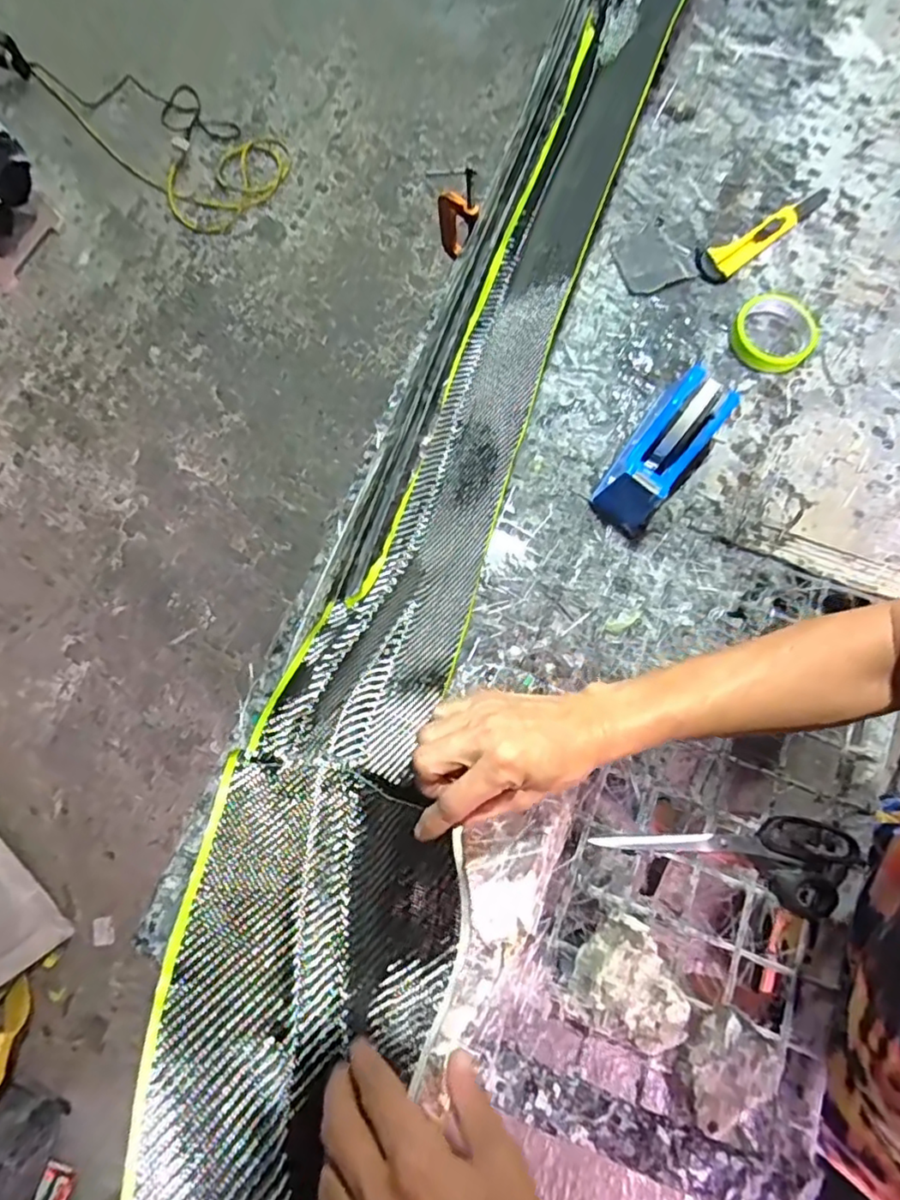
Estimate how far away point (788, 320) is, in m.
0.680
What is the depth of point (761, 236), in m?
0.716
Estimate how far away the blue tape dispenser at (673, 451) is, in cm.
61.7
